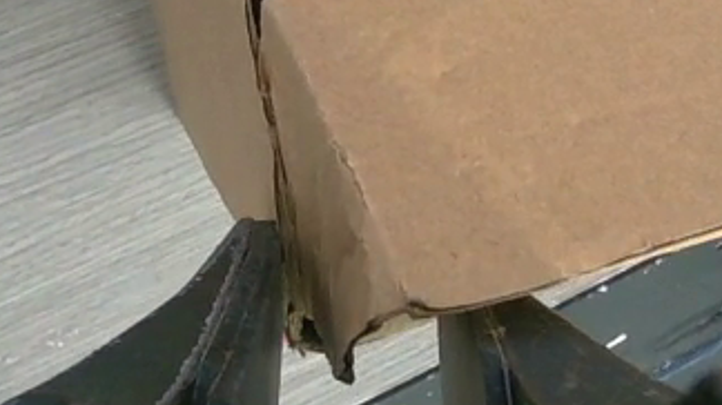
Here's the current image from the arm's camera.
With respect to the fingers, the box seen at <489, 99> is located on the right.
